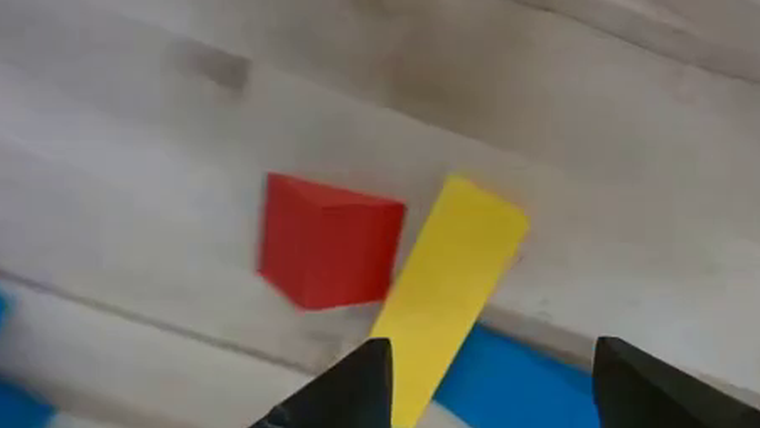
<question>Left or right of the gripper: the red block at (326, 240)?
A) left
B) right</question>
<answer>A) left</answer>
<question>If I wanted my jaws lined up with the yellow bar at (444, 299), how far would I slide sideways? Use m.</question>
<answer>left 0.014 m</answer>
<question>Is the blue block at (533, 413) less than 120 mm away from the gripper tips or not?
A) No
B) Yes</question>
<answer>B) Yes</answer>
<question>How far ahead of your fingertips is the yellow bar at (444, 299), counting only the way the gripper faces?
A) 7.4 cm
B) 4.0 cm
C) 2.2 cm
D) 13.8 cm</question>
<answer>B) 4.0 cm</answer>
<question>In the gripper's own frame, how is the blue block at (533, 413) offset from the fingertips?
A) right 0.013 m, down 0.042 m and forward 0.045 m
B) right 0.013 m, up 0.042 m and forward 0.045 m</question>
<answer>A) right 0.013 m, down 0.042 m and forward 0.045 m</answer>
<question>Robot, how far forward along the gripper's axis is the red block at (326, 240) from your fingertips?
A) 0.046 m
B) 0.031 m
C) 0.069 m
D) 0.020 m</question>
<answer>A) 0.046 m</answer>
